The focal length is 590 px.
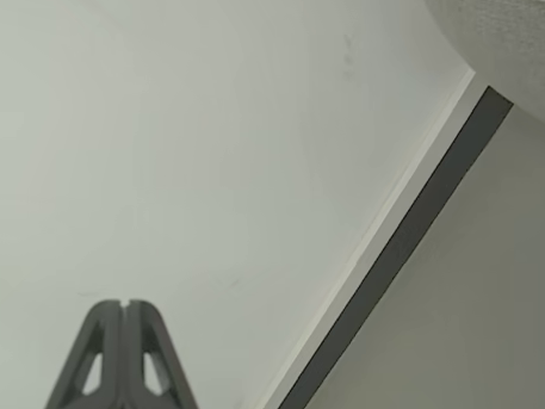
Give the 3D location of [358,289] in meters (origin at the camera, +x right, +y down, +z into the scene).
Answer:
(0.108, 0.112, 0.794)

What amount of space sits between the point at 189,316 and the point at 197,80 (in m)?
0.30

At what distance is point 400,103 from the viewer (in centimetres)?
71.0

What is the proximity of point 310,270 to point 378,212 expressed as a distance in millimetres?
107

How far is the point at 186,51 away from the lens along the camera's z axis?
2.004 feet

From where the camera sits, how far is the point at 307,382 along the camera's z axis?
852 millimetres

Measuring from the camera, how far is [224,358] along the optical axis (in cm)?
79.9

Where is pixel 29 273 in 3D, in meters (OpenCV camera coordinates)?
(-0.292, 0.080, 0.658)

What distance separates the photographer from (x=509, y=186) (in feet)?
2.35

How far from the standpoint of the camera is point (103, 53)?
58.5 cm

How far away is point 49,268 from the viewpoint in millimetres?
663

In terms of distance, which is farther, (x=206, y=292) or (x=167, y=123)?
(x=206, y=292)

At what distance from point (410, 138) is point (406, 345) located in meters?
0.25

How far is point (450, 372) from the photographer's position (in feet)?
2.27

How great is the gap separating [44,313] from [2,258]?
0.307 feet

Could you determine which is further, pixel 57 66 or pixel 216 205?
pixel 216 205

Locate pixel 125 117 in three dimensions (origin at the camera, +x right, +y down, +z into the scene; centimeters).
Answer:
(-15.6, -9.4, 61.9)

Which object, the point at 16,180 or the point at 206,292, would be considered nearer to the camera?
the point at 16,180

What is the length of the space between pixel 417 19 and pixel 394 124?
0.362 feet

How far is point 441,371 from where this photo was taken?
70.4 cm

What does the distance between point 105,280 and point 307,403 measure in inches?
14.87
